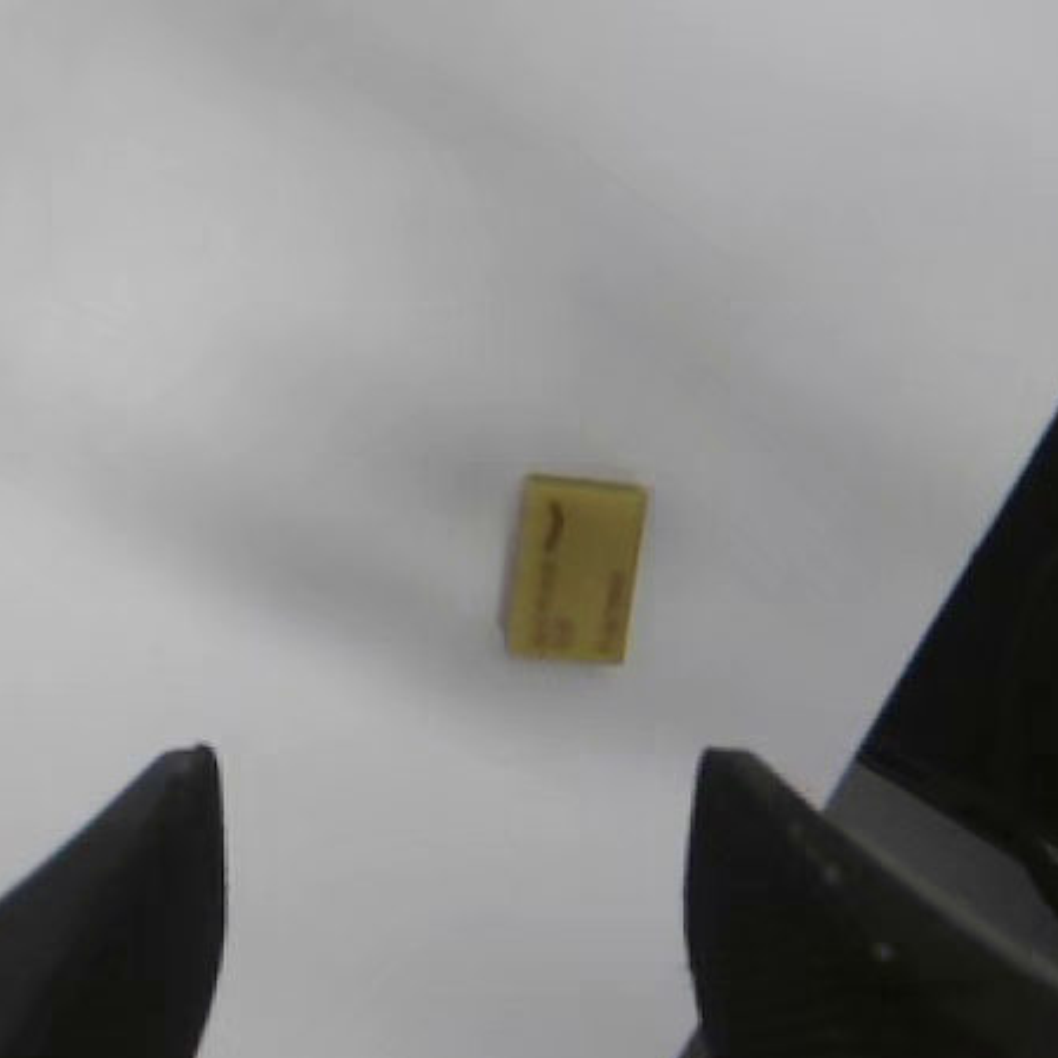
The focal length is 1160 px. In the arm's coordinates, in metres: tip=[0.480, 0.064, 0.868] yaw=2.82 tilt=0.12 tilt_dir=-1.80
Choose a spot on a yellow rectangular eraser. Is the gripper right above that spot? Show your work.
Yellow rectangular eraser: pixel (578, 524)
Spot straight below the gripper: (453, 589)
Gap right in the image ≈ 0.021 m
Gap up in the image ≈ 0.015 m
Image right, in the arm's axes = (cos(yaw), sin(yaw)) = (cos(2.82), sin(2.82)) = (-0.949, 0.316)
Image up, in the arm's axes = (-sin(yaw), cos(yaw)) = (-0.316, -0.949)
Move = gap right × image right + gap up × image up = 0.021 × (-0.949, 0.316) + 0.015 × (-0.316, -0.949) = (-0.025, -0.008) m
Goal = tip + move = (0.480, 0.064) + (-0.025, -0.008) = (0.455, 0.056) m
Length of the move = √((-0.025)² + (-0.008)²) = 0.026 m
Lined up (within 0.02 m)? 0.026 ≥ 0.02, so no
